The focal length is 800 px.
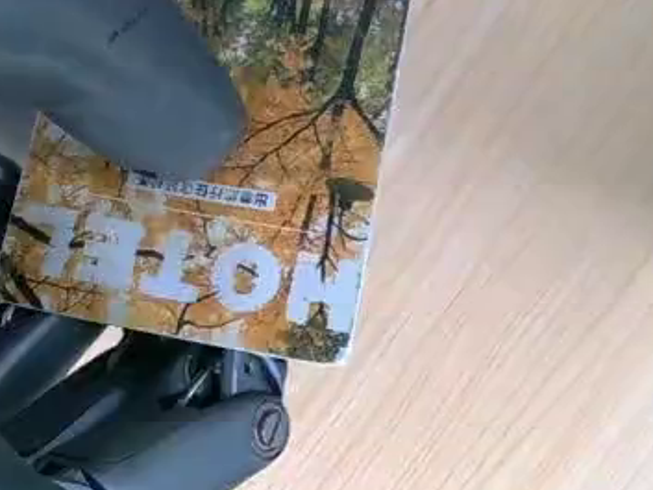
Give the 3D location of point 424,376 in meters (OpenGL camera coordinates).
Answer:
(0.031, -0.043, -0.268)

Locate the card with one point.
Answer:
[293, 108]

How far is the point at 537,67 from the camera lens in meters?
0.258

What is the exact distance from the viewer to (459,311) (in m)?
0.268

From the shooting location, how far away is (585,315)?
301mm

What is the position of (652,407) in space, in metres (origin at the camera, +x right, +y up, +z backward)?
(0.128, -0.065, -0.337)

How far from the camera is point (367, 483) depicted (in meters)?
0.268

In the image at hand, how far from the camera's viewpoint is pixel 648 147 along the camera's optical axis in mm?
294

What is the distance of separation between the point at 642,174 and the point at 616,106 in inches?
1.19

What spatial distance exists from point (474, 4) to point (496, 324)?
106 mm

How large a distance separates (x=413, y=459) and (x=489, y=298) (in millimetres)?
60

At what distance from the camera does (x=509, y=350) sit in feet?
0.937

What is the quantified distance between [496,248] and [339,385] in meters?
0.069

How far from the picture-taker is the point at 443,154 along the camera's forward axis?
0.248 metres

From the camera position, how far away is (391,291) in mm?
251
